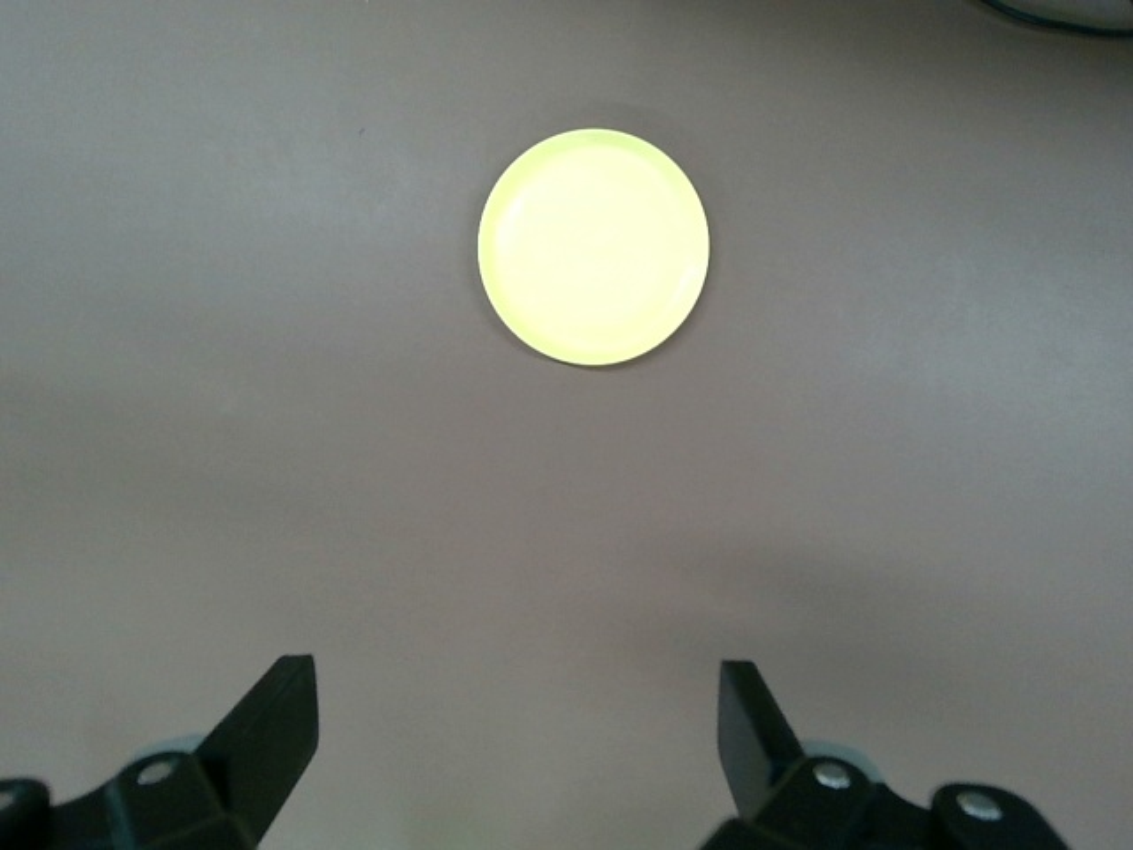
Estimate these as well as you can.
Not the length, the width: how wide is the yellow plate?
18.6 cm
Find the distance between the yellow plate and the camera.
55.8 cm
